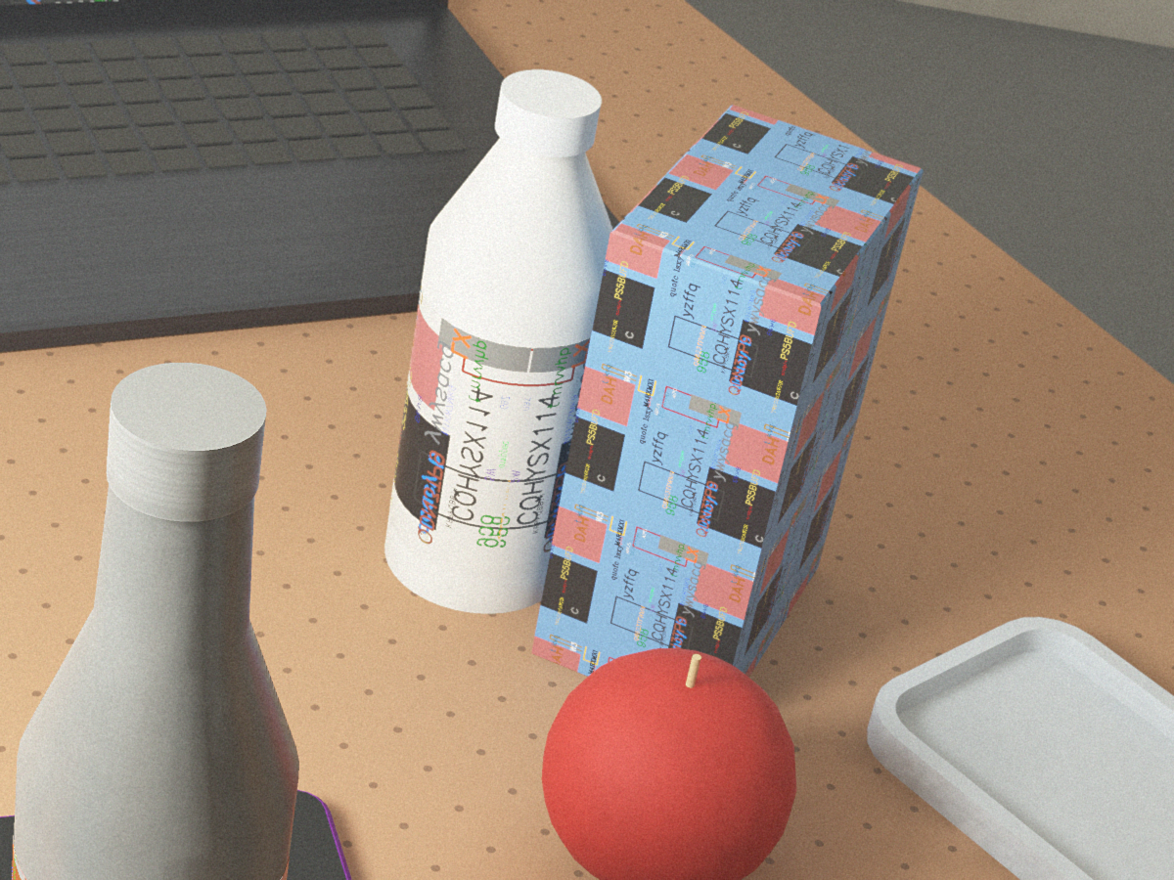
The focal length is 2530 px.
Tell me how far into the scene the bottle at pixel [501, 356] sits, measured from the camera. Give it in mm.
767
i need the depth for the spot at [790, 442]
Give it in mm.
735
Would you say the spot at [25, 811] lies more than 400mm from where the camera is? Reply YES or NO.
YES
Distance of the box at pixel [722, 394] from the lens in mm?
733
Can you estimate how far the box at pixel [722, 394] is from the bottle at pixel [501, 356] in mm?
75
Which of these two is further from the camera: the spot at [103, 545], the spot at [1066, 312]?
spot at [1066, 312]
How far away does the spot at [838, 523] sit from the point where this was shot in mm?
897
